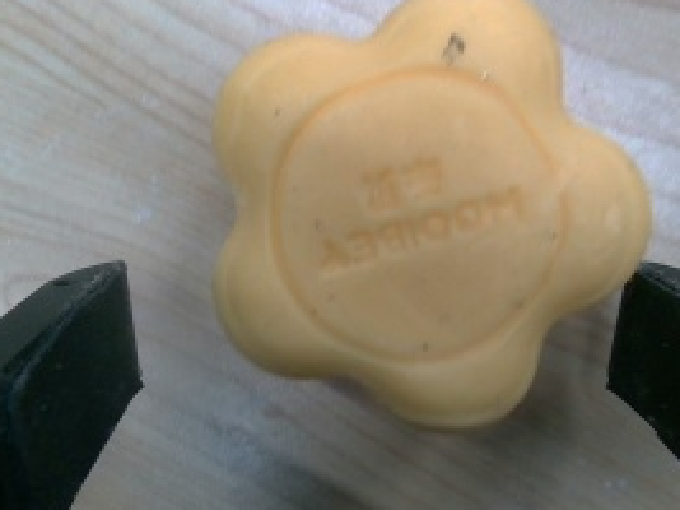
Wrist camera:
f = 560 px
What's the z-distance of point x=34, y=424 from the camera (m)?
=> Somewhere near 0.062 meters.
Is point x=449, y=95 set back farther from the camera than point x=105, y=508?
=> no
Is point x=322, y=192 nearer the camera than point x=52, y=225, or is it the reverse?
=> Point x=322, y=192 sits closer.
Where along the depth axis is point x=301, y=70, counting from the camera (m)?
=> It's 0.064 meters away.
